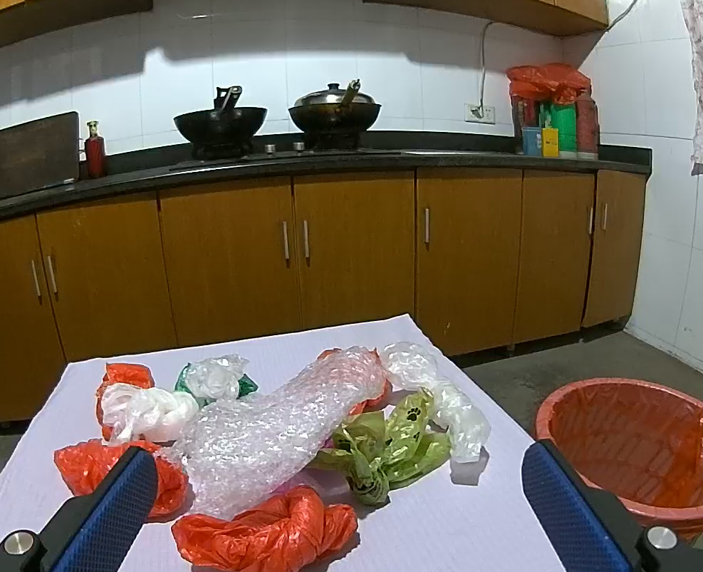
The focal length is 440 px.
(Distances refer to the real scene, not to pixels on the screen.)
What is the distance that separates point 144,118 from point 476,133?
1457 mm

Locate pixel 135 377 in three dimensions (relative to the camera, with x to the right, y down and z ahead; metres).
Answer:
(-0.249, 0.102, 0.456)

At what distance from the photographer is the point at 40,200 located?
100.0cm

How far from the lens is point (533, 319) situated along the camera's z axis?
5.246 feet

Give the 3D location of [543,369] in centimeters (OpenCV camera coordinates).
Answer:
(73.6, 30.8, 154.1)

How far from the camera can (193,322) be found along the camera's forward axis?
1.235 metres

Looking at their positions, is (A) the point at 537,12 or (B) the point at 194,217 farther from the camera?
(A) the point at 537,12

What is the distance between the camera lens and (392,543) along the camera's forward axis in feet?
0.973

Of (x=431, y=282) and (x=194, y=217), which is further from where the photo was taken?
(x=431, y=282)

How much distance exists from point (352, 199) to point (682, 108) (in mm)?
1453

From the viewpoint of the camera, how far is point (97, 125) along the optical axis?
4.809ft

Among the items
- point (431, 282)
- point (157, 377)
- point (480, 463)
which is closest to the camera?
point (480, 463)

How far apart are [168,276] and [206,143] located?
0.473 metres

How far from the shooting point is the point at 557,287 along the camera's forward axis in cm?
158.8

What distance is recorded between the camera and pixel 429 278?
1418 mm

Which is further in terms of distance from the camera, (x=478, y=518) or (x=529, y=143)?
(x=529, y=143)

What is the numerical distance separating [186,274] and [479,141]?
1.450 m

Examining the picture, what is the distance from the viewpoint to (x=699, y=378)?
1348mm

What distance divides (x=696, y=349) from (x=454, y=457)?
173.5 centimetres

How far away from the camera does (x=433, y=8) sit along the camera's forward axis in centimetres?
169.2

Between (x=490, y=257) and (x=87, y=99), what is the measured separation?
5.460 ft

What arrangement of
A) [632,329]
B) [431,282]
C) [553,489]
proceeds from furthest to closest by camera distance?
[632,329], [431,282], [553,489]

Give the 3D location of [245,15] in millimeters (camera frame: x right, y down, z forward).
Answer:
(-421, -1115, 1515)
